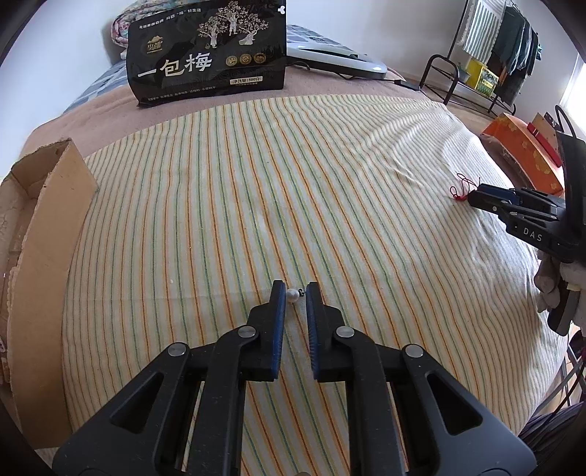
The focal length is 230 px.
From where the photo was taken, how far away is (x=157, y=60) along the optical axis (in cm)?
20.2

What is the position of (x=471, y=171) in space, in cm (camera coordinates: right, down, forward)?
(24.8, -8.3, 23.6)

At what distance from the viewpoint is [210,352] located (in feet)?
0.227

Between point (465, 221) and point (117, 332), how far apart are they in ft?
1.023

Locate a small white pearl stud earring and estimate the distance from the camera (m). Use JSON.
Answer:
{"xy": [292, 294], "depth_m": 0.127}

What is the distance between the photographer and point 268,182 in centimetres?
17.7

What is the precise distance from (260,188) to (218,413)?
0.504 ft

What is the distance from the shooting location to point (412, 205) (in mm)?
182

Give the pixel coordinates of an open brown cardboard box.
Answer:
[40,234]

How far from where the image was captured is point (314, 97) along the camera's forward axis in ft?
0.883

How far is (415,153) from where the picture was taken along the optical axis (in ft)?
0.748

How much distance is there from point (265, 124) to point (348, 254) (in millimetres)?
162

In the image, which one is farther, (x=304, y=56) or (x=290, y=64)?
(x=290, y=64)

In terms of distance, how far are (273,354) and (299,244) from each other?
8.8 centimetres

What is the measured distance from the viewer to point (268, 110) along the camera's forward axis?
0.789ft

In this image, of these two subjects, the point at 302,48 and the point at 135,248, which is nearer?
the point at 135,248

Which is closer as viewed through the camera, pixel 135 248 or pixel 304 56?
pixel 135 248

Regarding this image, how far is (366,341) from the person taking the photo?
0.237ft

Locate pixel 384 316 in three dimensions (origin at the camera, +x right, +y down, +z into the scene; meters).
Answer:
(0.058, 0.054, 0.129)

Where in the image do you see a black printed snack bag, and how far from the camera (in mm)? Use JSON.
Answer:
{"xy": [207, 59], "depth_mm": 228}
